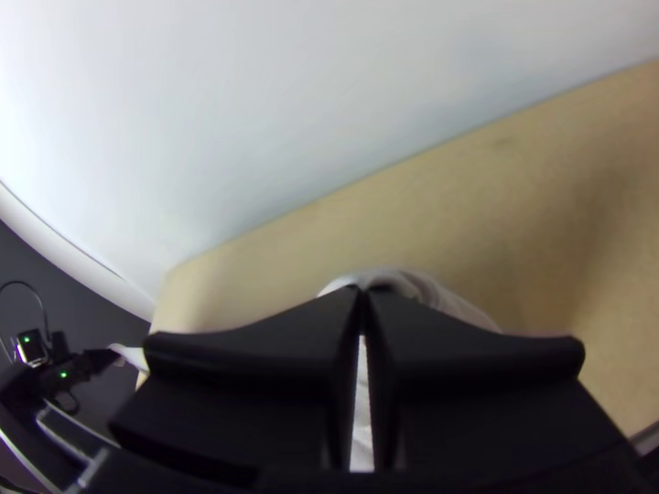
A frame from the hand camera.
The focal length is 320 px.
What depth does the camera see the surface at x=147, y=244 at in inches?
Answer:
28.5 inches.
What depth does the camera see the surface at x=426, y=113 at in inches?
Answer:
13.9 inches.
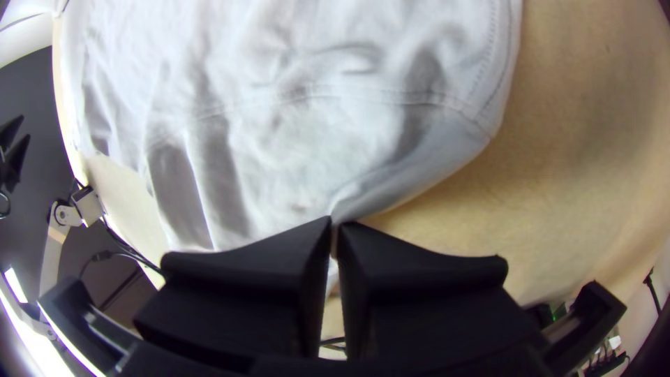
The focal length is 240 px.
What depth does the camera see the surface at x=280, y=132 at in inches?
Answer:
4.1 inches.
What depth does the camera see the surface at x=381, y=167 at in inches?
Answer:
3.8 inches.
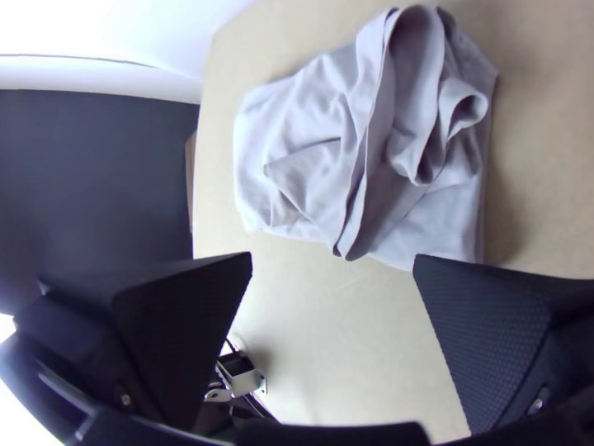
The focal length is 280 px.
What depth does the camera see the surface at x=557, y=317 at in inches?
Answer:
1.4 inches.
What depth does the camera see the surface at x=402, y=362 at in inches?
Answer:
9.4 inches.
